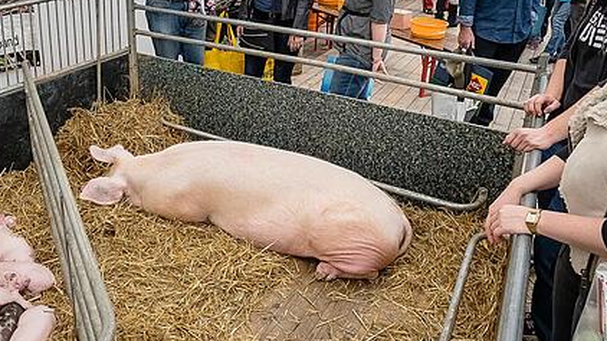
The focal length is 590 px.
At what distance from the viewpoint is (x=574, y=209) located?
174 centimetres

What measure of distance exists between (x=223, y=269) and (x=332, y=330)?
533 millimetres

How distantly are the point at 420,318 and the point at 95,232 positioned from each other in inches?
60.0

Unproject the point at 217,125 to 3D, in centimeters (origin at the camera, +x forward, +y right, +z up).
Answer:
(364, -54, 28)

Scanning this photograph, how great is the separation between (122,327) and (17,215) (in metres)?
1.09

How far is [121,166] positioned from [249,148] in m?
0.70

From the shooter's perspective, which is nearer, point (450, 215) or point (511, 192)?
point (511, 192)

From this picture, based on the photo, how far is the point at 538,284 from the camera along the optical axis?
98.9 inches

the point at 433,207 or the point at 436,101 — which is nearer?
the point at 433,207

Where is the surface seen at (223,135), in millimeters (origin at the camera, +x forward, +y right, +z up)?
(3632, -499, 214)

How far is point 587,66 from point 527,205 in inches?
35.7

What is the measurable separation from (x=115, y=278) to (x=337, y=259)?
96cm

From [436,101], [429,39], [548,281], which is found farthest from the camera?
[429,39]

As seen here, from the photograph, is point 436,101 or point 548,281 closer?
point 548,281

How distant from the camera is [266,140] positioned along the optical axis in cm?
351

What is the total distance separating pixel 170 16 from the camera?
4.23 meters

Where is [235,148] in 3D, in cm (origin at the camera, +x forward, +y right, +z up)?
(300, -35, 11)

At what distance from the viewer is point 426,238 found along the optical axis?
2.95 meters

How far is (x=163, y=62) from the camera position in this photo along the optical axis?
3709 millimetres

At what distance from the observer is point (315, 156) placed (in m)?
3.39

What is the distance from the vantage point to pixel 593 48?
248 centimetres

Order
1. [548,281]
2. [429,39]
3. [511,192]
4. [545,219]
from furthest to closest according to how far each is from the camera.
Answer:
[429,39], [548,281], [511,192], [545,219]

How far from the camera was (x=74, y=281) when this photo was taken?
1.84 metres
